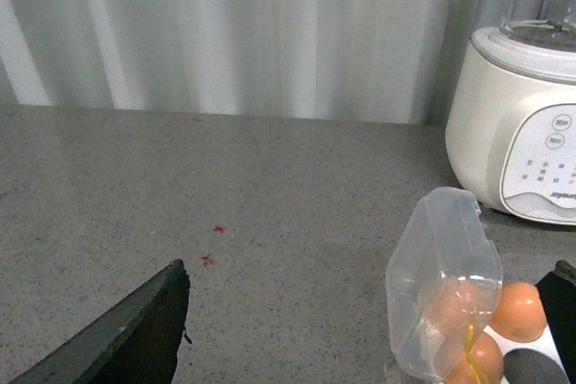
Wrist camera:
Q1. In camera terms, does the TCP go up or down to point at the egg located at (x=486, y=353)? Tell me briefly.
A1. I'd say down.

Q2. Say whether the arm needs to shift left or right to align with the egg located at (x=486, y=353). Tell me briefly.
A2. Right, as far as I can tell.

Q3. Give me the range from the camera to the egg located at (x=486, y=353). Tell me briefly.
A3. The depth is 0.272 m.

